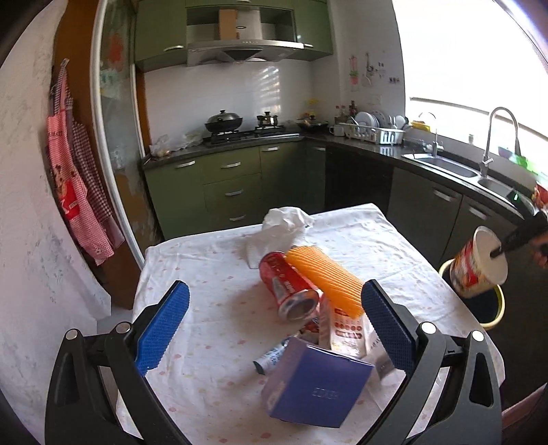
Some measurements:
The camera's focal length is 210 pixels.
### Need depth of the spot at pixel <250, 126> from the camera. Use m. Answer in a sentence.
Its depth is about 1.844 meters.

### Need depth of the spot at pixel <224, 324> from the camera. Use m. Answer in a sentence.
Its depth is about 0.293 meters.

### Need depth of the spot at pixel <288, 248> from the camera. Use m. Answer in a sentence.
Its depth is about 0.395 meters.

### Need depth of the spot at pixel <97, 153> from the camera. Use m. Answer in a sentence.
Its depth is about 0.643 meters.

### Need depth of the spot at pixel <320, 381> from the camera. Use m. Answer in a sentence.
Its depth is about 0.137 meters.

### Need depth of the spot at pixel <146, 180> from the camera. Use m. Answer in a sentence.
Its depth is about 1.279 meters.

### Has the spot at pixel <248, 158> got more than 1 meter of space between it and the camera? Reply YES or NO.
YES

